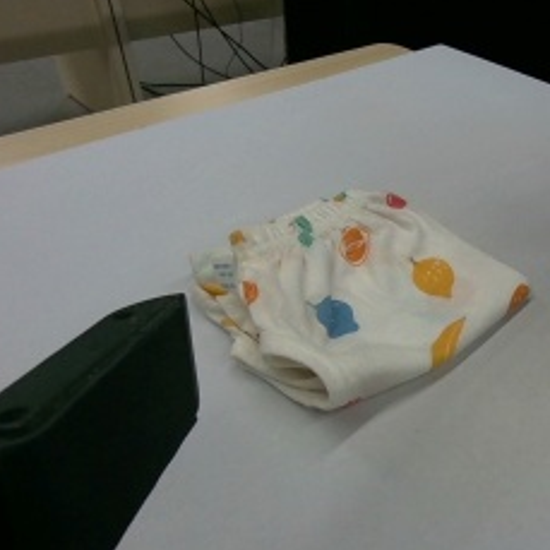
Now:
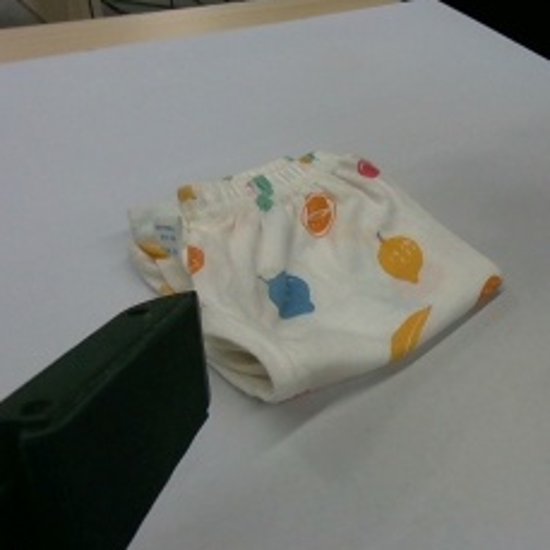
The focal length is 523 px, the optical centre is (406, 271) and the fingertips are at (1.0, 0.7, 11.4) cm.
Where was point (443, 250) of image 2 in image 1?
[471, 267]
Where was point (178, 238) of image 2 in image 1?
[235, 275]
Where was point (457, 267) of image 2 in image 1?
[486, 281]
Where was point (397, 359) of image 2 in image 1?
[438, 365]
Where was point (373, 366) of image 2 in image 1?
[417, 373]
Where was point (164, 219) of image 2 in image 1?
[221, 258]
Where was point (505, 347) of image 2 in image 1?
[539, 349]
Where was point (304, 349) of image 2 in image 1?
[353, 362]
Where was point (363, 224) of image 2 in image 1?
[396, 250]
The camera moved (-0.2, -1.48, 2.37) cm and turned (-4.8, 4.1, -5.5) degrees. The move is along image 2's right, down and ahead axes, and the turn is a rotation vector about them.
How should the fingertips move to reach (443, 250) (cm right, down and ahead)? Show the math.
Same point in image 1: (471, 267)
Lens distortion: small
Corrected for the turn = (471, 267) rotated by (4.8, -4.1, 5.5) degrees = (436, 228)
Shift in y = 228 − 250 = -22 px
Pixels from centre = 228 − 271 = -43 px
Depth = (focal length × move down − pixels from centre × move ahead) / shift = (523 × (-1.48) − (-43) × 2.37) / (-22) = (-774.04 − (-101.91)) / (-22) = -672.13 / (-22) = 30.6 cm
Right of the camera = (x − centre x) × depth / focal length = (443 − 406) × 30.6 / 523 = 2.2 cm
Down from the camera = (y − centre y) × depth / focal length = (250 − 271) × 30.6 / 523 = -1.2 cm
Offset = (right, down, depth) − fingertips = (2.2, -1.2, 30.6) − (1.0, 0.7, 11.4) = (1.2, -1.9, 19.2) cm
If I closed now, would that point be between the fingertips? no
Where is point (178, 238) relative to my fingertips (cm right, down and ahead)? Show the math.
Same point in image 1: (235, 275)
Lens distortion: small
Corrected for the turn = (235, 275) rotated by (4.8, -4.1, 5.5) degrees = (194, 212)
Shift in y = 212 − 238 = -26 px
Pixels from centre = 212 − 271 = -59 px
Depth = (focal length × move down − pixels from centre × move ahead) / shift = (523 × (-1.48) − (-59) × 2.37) / (-26) = (-774.04 − (-139.83)) / (-26) = -634.21 / (-26) = 24.4 cm
Right of the camera = (x − centre x) × depth / focal length = (178 − 406) × 24.4 / 523 = -10.6 cm
Down from the camera = (y − centre y) × depth / focal length = (238 − 271) × 24.4 / 523 = -1.5 cm
Offset = (right, down, depth) − fingertips = (-10.6, -1.5, 24.4) − (1.0, 0.7, 11.4) = (-11.6, -2.2, 13.0) cm
If I closed now, would that point be between the fingertips? no
